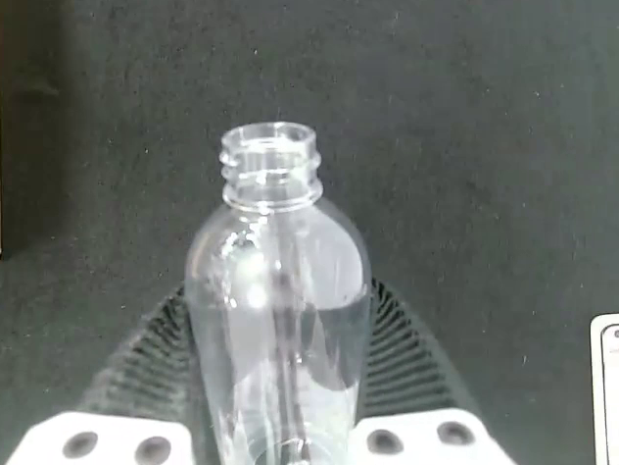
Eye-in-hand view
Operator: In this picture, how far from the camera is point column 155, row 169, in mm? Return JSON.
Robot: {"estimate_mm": 222}
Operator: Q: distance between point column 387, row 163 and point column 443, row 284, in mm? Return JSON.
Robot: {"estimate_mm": 75}
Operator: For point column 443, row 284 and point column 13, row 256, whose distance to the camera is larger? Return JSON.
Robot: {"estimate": "point column 443, row 284"}
